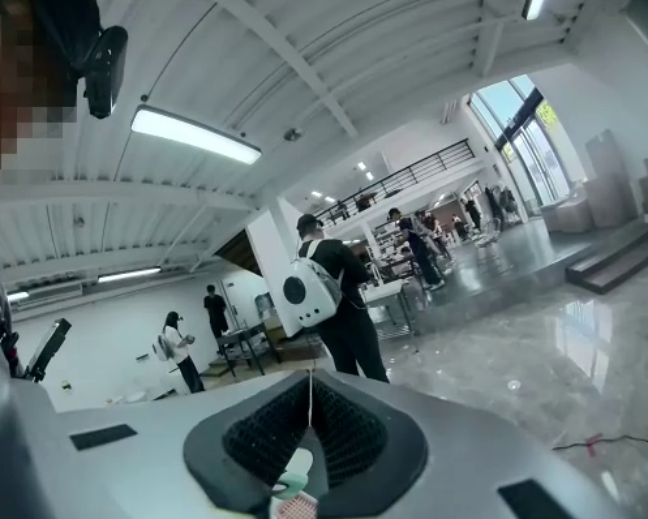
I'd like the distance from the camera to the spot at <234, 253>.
Roughly 4.30 m
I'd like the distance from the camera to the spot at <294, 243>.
Roughly 2.93 m
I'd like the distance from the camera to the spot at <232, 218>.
Roughly 3.33 m
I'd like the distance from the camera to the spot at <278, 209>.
Roughly 2.95 m
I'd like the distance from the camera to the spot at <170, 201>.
Roughly 1.88 m
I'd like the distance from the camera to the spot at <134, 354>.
Roughly 2.79 m
